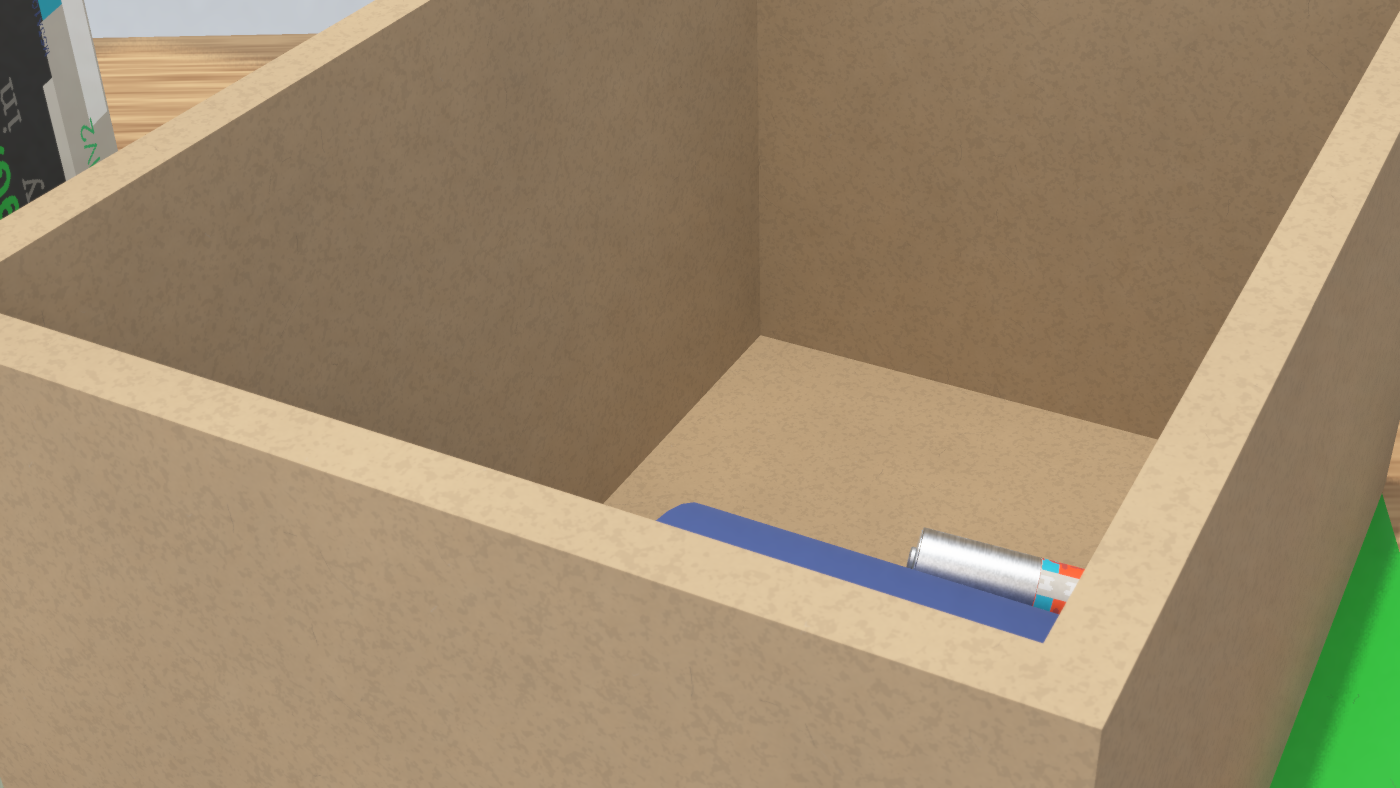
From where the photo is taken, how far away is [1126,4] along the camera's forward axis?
46.8 centimetres

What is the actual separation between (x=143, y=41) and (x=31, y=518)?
0.554 m

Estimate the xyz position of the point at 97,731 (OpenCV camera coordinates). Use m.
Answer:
(-0.102, 0.057, 0.314)

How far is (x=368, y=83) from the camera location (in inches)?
14.58

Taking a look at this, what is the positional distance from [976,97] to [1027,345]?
0.077 m

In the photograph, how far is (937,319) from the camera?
0.547 metres

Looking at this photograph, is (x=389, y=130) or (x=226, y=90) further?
(x=389, y=130)

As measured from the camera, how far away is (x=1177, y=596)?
22.8 centimetres

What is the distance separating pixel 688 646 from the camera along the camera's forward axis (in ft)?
0.753

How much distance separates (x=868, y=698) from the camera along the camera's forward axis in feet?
0.717

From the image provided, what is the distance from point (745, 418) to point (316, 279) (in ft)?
0.651

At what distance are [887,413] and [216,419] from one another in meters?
0.313

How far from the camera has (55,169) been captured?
371mm

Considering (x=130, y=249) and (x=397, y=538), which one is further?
(x=130, y=249)

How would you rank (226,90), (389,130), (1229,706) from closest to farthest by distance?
(1229,706) → (226,90) → (389,130)

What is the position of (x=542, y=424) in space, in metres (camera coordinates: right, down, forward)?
(-0.040, 0.008, 0.470)

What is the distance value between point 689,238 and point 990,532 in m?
0.117

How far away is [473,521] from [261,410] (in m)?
0.042

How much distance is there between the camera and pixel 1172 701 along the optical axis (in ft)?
0.811

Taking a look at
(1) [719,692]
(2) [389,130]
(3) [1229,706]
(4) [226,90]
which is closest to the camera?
(1) [719,692]

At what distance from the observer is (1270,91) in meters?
0.462

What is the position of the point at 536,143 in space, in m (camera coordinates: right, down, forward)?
(-0.038, -0.059, 0.433)

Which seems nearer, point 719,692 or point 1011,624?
point 719,692
